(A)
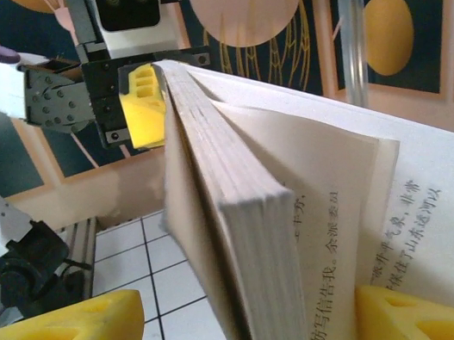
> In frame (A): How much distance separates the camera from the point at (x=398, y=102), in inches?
30.9
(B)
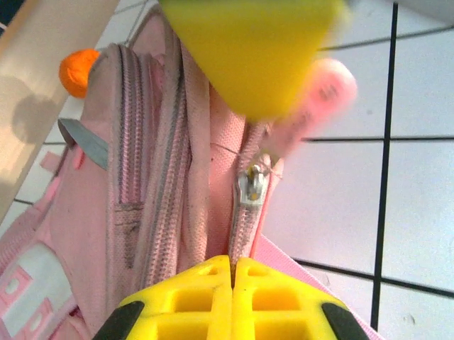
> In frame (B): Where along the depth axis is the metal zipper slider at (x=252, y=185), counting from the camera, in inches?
3.9
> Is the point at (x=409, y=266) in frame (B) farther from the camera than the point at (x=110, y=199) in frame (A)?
no
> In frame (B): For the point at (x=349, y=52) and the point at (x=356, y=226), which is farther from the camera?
point at (x=349, y=52)
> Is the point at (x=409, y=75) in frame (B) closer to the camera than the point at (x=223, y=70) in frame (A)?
yes
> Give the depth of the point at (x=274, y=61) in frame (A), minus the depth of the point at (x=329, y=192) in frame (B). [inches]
23.9
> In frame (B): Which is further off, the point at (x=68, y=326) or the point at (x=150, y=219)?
point at (x=68, y=326)
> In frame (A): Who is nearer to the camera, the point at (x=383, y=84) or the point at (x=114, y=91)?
point at (x=114, y=91)
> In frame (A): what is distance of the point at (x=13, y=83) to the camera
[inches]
12.8
